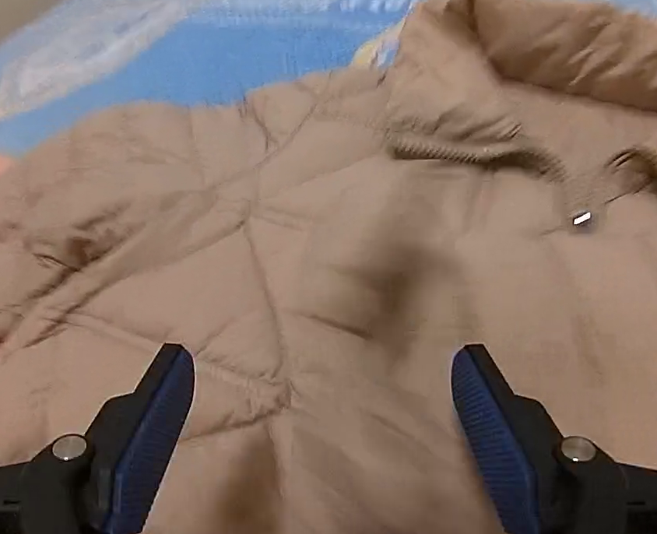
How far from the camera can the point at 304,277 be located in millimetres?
208

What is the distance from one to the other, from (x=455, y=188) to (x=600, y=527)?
19.7cm

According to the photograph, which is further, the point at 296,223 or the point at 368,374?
the point at 296,223

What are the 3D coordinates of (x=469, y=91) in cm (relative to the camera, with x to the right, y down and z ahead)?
(7.6, -9.3, 23.5)

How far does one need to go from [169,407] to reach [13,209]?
27.6cm

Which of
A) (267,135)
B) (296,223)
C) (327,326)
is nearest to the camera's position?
(327,326)

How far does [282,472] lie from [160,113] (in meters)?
0.238

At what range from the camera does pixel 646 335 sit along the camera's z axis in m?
0.162

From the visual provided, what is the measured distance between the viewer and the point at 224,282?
21.1 centimetres

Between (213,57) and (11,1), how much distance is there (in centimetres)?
162.6

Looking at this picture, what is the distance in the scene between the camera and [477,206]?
8.88 inches

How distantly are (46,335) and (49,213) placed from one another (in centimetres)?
9.3

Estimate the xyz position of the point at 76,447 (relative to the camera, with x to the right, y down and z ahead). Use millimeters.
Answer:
(-44, 33, 72)

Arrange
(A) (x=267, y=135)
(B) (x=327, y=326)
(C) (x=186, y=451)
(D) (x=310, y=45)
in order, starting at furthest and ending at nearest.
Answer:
(D) (x=310, y=45)
(A) (x=267, y=135)
(B) (x=327, y=326)
(C) (x=186, y=451)

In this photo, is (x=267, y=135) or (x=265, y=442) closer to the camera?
(x=265, y=442)

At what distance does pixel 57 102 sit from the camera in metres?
0.437

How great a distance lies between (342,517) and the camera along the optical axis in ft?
0.447

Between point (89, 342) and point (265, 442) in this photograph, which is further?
point (89, 342)

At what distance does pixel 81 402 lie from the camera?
173mm

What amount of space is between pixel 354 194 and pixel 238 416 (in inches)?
4.94

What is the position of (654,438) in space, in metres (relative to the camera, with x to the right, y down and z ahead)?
(0.116, 0.064, 0.134)

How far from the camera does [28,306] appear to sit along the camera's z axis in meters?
0.231

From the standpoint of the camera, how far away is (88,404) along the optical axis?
0.172 meters
